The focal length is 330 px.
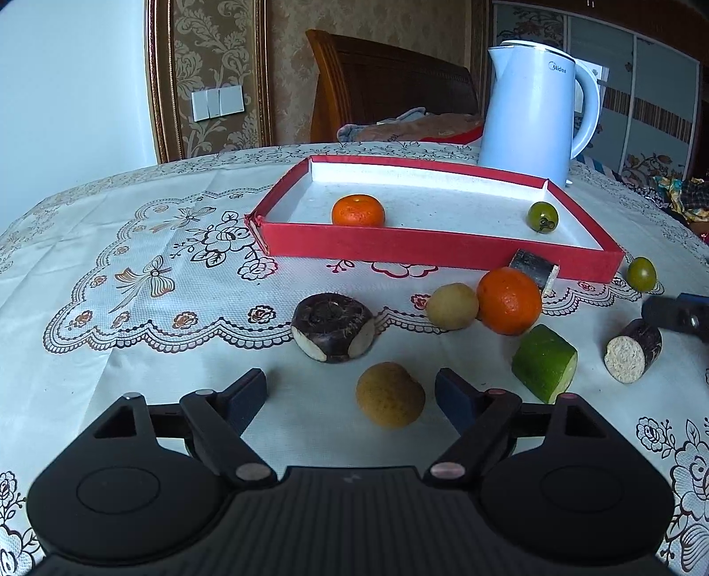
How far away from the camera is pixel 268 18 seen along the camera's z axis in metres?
0.79

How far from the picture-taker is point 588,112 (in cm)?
37.9

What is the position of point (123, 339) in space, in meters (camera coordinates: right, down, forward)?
(-0.149, 0.029, 0.179)

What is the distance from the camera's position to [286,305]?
212 millimetres

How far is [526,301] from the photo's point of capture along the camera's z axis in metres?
0.18

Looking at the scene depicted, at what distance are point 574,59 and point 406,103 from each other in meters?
1.28

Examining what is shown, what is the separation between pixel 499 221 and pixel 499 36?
3.77 meters

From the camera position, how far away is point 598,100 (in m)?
0.35

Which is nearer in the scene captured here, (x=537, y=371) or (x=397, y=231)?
(x=537, y=371)

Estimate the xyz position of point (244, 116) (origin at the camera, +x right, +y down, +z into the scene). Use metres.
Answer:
(-0.334, -0.560, 0.897)

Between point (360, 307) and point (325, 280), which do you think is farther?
point (325, 280)

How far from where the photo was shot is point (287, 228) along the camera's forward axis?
9.22 inches

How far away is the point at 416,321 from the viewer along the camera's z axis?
0.664 feet

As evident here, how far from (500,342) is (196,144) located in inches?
37.05

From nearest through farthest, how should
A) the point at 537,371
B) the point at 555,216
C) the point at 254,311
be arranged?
the point at 537,371 < the point at 254,311 < the point at 555,216

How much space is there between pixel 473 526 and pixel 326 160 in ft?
1.31

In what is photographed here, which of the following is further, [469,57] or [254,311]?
[469,57]

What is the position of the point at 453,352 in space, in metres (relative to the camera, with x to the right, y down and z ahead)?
(0.058, 0.033, 0.182)

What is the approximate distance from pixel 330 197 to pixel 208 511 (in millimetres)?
343

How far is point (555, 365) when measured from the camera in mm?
138

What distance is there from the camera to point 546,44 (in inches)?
87.72

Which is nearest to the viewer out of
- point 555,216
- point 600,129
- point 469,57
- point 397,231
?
point 397,231

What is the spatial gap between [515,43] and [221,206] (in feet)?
1.49
